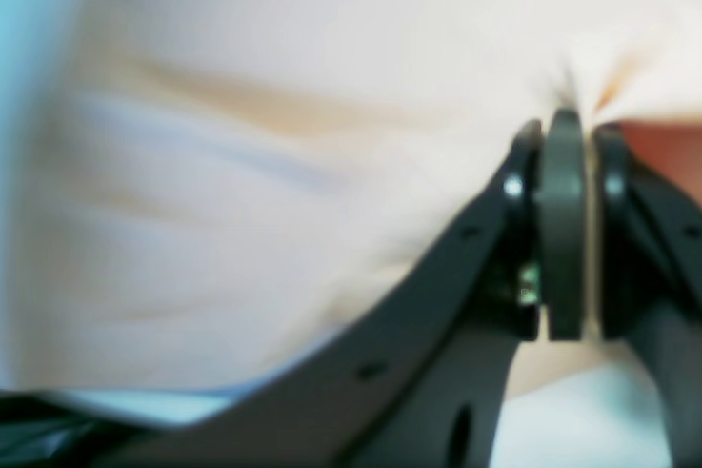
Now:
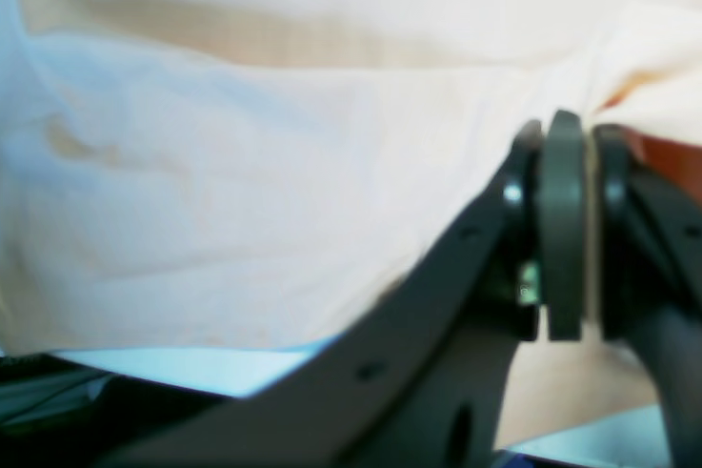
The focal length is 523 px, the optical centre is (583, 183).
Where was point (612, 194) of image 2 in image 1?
on the gripper
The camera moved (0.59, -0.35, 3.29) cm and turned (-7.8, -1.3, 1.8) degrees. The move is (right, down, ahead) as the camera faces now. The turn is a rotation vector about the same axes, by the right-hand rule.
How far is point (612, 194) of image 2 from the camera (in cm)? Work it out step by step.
Match in image 1: it moves with the camera, so can't triangulate
Estimated depth ~ 9.8 cm
